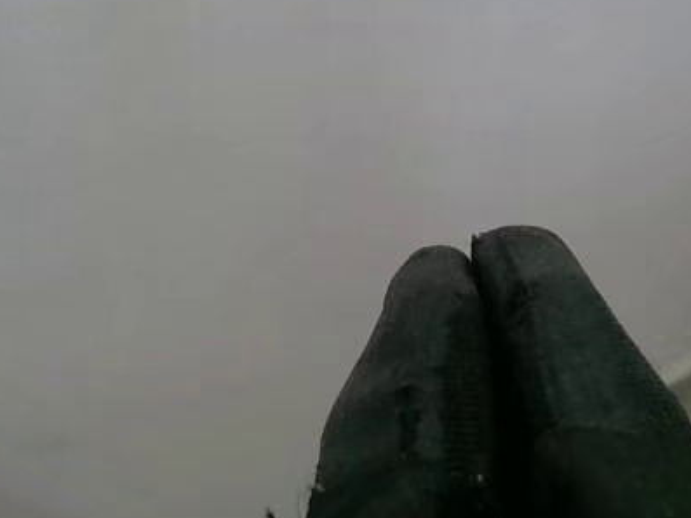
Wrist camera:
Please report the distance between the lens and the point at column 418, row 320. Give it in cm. The distance between the lens and the point at column 418, row 320 is 7.4 centimeters.
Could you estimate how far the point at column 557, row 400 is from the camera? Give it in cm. Relative to the camera, the point at column 557, row 400 sits at a depth of 6.3 centimeters.
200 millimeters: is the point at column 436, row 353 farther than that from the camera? no
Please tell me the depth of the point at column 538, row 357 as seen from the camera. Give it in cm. The distance from the camera to the point at column 538, row 357 is 6.8 centimeters.
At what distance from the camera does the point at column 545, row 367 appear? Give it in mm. The camera sees the point at column 545, row 367 at a depth of 67 millimeters.
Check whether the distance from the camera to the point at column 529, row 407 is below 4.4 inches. yes
